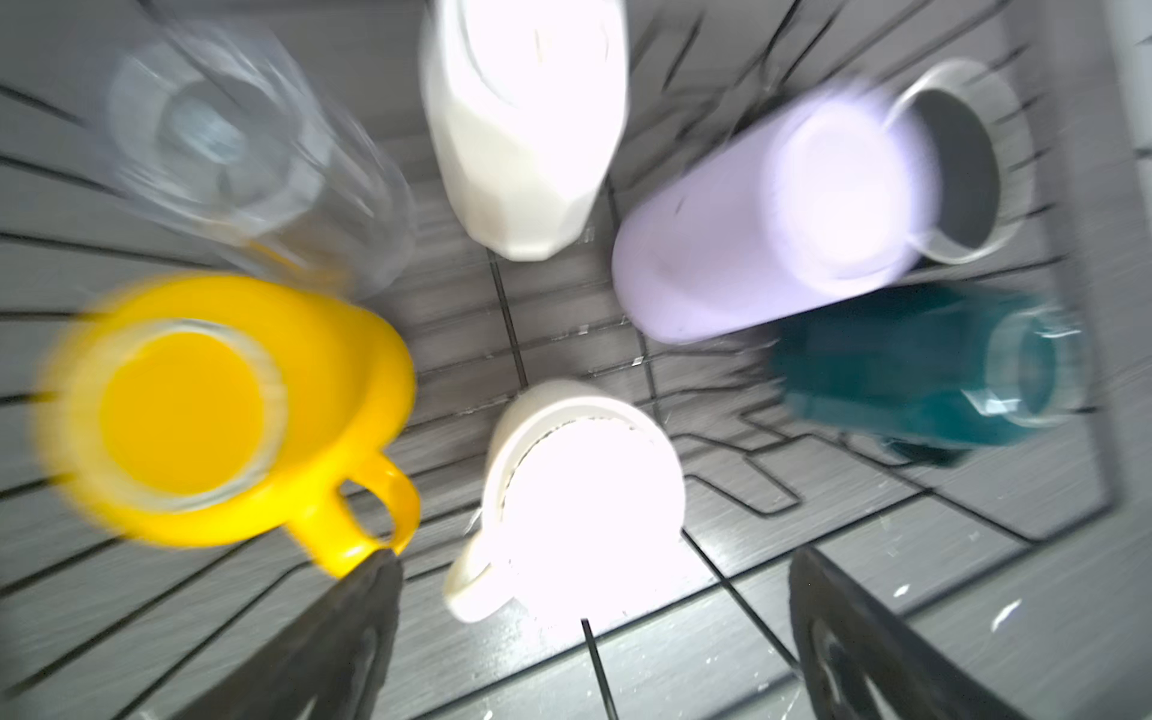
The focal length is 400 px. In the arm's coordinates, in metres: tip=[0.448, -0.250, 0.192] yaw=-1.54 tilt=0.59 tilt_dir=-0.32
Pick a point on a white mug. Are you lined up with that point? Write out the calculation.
White mug: at (582, 506)
Where the gripper would land: (555, 505)
Error right in the image ≈ 0.011 m
Error up in the image ≈ -0.001 m
Image right, in the arm's axes = (cos(yaw), sin(yaw)) = (cos(-1.54), sin(-1.54)) = (0.031, -1.000)
Image up, in the arm's axes = (-sin(yaw), cos(yaw)) = (1.000, 0.031)
Move = error right × image right + error up × image up = 0.011 × (0.031, -1.000) + (-0.001) × (1.000, 0.031) = (-0.001, -0.011) m
Goal = tip + move = (0.448, -0.250) + (-0.001, -0.011) = (0.447, -0.261) m
Length of the move = √((-0.001)² + (-0.011)²) = 0.011 m
Lined up (within 0.02 m)? 0.011 < 0.02, so yes
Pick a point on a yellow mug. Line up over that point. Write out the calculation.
Yellow mug: at (234, 388)
Where the gripper would land: (555, 505)
Error right in the image ≈ -0.093 m
Error up in the image ≈ 0.042 m
Image right, in the arm's axes = (cos(yaw), sin(yaw)) = (cos(-1.54), sin(-1.54)) = (0.031, -1.000)
Image up, in the arm's axes = (-sin(yaw), cos(yaw)) = (1.000, 0.031)
Move = error right × image right + error up × image up = -0.093 × (0.031, -1.000) + 0.042 × (1.000, 0.031) = (0.039, 0.094) m
Goal = tip + move = (0.448, -0.250) + (0.039, 0.094) = (0.487, -0.156) m
Length of the move = √(0.039² + 0.094²) = 0.102 m
Lined up before the move (within 0.02 m)? 0.102 ≥ 0.02, so no
